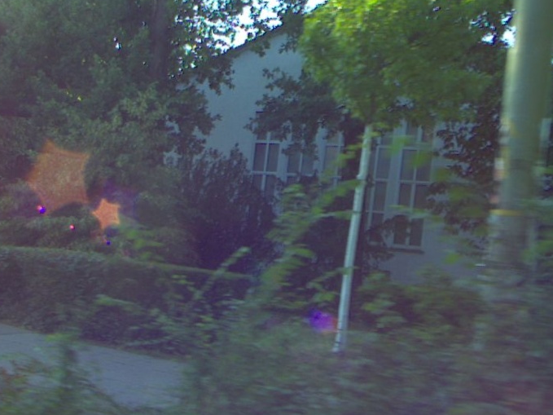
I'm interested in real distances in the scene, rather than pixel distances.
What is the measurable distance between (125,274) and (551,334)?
773cm

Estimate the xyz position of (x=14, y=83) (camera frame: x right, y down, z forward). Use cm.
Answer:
(-731, -332, 2202)

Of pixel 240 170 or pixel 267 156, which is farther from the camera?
pixel 267 156

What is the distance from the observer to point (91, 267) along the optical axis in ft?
36.4

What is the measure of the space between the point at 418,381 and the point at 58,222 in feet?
40.0

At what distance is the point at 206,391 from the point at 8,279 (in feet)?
22.3

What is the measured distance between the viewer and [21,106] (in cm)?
2216

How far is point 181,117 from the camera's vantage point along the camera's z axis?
17901 mm

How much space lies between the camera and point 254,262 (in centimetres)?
2268

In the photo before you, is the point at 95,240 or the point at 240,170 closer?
the point at 95,240

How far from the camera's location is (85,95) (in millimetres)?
21514

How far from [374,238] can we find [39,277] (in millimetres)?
12632

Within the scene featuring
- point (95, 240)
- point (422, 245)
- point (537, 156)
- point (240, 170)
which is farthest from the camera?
point (422, 245)

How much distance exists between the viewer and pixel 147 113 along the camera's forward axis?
19.4m

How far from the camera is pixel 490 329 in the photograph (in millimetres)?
4418

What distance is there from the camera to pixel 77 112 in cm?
1954

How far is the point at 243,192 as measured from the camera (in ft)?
79.0

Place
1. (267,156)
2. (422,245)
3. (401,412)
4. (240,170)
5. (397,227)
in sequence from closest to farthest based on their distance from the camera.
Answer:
(401,412) < (397,227) < (240,170) < (422,245) < (267,156)

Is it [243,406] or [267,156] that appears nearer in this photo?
[243,406]

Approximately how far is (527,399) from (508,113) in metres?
2.22

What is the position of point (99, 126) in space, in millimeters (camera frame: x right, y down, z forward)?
(-3777, -1656, 17017)

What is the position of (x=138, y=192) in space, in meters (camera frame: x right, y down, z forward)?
(-3.11, -0.32, 17.78)

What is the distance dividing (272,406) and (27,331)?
7.77m
